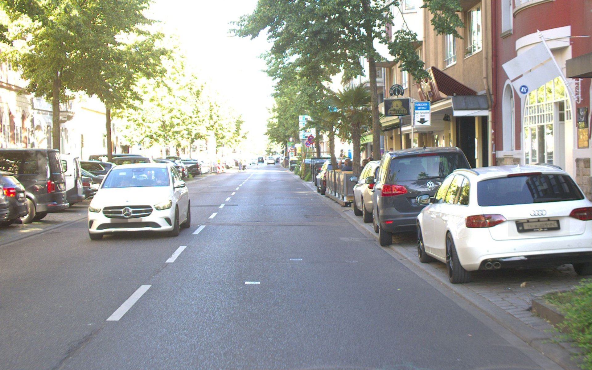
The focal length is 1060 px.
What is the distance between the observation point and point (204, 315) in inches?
412

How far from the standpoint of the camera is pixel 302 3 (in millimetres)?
32695

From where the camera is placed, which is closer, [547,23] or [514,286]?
[514,286]

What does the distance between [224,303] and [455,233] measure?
3394 millimetres

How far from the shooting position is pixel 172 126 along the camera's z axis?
79421 mm

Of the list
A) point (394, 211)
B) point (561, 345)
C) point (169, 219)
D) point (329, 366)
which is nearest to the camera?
point (329, 366)

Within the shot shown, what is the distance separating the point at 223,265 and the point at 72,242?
6.44 metres

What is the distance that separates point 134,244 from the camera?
64.5 ft

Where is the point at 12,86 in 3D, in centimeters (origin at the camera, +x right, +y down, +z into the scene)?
(-1356, -452, 5089)

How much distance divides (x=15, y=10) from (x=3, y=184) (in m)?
4.31

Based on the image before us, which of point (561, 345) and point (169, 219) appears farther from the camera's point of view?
point (169, 219)

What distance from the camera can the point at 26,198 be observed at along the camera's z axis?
25231 mm

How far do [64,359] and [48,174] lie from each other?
1983cm

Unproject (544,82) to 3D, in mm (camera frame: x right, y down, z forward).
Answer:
(5650, -2216, 23785)

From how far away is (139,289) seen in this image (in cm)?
1247

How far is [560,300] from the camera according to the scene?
402 inches

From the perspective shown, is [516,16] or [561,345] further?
[516,16]

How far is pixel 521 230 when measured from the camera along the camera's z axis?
12005 millimetres

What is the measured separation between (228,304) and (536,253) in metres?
3.58

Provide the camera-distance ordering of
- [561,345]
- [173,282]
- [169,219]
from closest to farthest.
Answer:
[561,345] → [173,282] → [169,219]

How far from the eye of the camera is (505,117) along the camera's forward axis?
32.6 m

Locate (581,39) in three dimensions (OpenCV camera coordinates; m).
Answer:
(6.64, -3.26, 24.35)

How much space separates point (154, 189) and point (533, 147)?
39.5ft
